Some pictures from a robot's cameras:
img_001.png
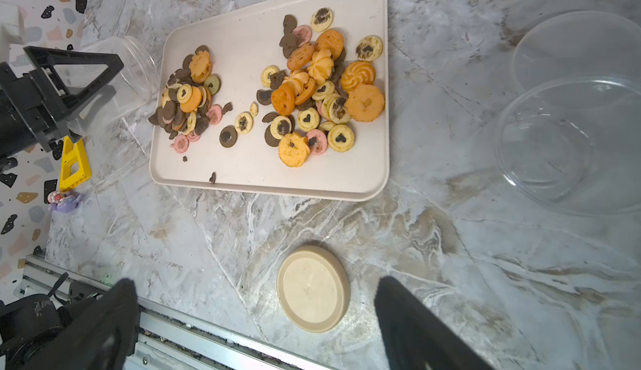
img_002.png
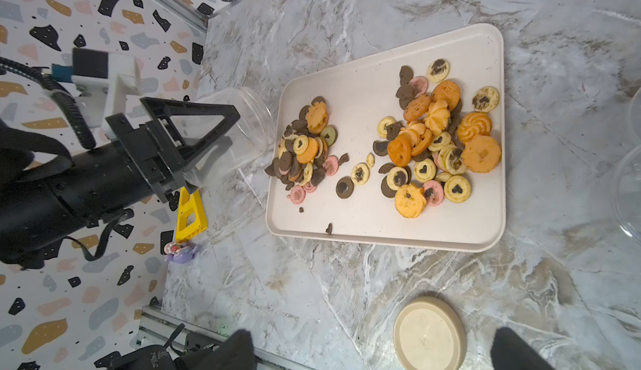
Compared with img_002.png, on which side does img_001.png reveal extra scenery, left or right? right
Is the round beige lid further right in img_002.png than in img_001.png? yes
